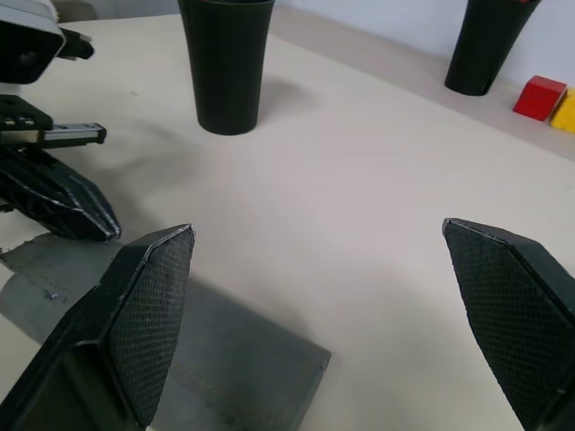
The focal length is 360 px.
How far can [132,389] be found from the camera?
6.4 centimetres

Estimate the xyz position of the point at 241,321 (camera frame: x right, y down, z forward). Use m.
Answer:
(-0.021, 0.049, 0.166)

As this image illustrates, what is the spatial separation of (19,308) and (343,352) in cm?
15.4

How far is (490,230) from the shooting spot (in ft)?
0.27

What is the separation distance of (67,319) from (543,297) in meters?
0.08

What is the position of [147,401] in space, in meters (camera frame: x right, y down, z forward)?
(-0.027, 0.036, 0.069)

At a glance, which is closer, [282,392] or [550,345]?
[550,345]

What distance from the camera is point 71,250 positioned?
0.17 metres

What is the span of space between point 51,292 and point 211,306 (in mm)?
71

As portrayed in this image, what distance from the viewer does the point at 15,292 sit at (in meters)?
0.16

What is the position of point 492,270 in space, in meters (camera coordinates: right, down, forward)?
(0.044, 0.012, 0.078)

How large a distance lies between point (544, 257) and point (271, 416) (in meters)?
0.11

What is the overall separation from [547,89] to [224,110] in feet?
1.28

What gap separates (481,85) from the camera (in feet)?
1.60

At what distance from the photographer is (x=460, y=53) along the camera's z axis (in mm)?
475

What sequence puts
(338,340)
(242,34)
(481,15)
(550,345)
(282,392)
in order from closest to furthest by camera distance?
(550,345) < (282,392) < (338,340) < (242,34) < (481,15)

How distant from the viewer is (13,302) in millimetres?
161

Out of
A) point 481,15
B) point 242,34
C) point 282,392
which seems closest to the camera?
point 282,392

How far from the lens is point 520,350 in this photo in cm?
6.8

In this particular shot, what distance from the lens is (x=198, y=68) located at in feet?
1.00

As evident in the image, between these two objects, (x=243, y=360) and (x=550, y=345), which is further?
(x=243, y=360)

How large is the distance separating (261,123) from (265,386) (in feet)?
0.91

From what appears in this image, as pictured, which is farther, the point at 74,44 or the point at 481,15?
the point at 481,15
